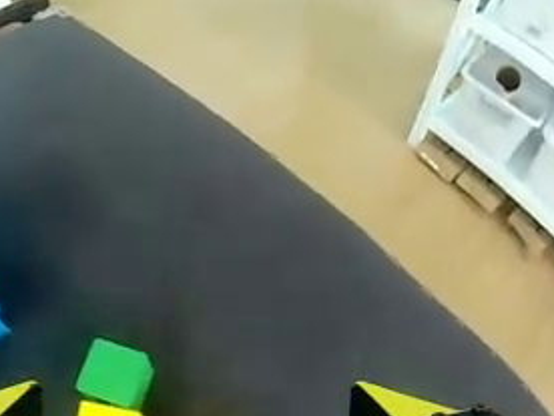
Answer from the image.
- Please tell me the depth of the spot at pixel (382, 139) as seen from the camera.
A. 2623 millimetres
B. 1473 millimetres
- B.
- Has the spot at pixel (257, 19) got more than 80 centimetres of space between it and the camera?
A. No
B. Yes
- B.
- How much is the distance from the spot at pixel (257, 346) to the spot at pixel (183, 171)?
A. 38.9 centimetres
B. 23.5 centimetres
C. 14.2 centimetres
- C.
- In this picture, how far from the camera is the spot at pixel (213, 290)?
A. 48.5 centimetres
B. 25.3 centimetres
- B.
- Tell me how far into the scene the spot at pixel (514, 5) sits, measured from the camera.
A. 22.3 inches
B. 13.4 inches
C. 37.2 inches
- C.
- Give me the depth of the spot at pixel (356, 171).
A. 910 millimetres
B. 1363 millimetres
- B.
